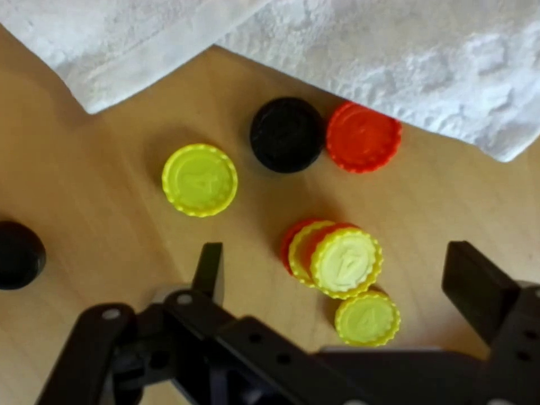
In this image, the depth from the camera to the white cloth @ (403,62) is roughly 15.2 cm.
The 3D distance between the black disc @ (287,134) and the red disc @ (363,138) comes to 3.2 cm.
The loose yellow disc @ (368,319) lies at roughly 20.3 cm from the camera.
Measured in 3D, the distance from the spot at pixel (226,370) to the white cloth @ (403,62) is 12.2 cm.
